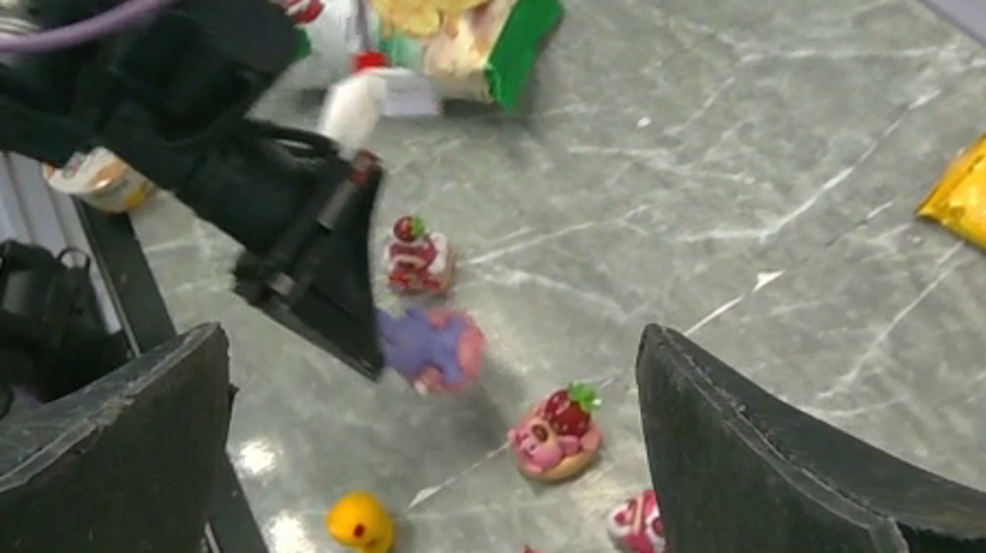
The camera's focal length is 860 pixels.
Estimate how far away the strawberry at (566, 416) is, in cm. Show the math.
Physical size ≈ 3.6 cm
Opposite edges: (559, 434), (581, 384)
Size in the image = sqrt((581 - 559)^2 + (434 - 384)^2) = 55 px
Distance = focal length * physical size / size in the image = 860 * 3.6 / 55 = 56.3 cm
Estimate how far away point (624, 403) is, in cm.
61.9
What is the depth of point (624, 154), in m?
0.732
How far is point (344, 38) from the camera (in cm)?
73.9
